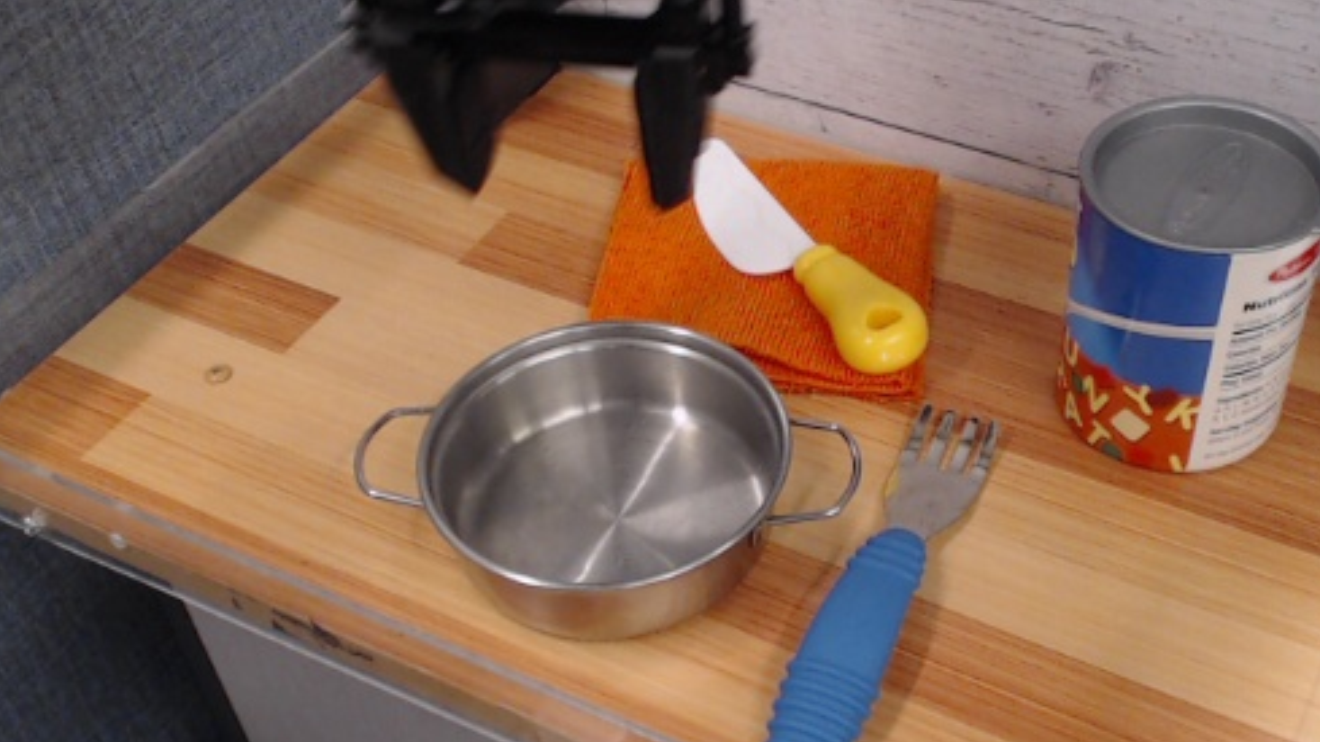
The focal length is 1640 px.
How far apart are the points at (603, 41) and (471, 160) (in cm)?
5.9
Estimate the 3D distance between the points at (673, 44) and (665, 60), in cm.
0.4
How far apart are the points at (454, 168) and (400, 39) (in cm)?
4.0
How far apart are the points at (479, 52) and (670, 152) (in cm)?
5.3
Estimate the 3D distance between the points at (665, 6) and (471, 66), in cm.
6.5
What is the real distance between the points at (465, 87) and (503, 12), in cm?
2.9
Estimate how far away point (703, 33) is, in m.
0.39
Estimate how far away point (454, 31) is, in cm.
40.0
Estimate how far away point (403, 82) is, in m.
0.40
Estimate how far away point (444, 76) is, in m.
0.41
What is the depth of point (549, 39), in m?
0.40
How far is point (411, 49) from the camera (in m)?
0.39
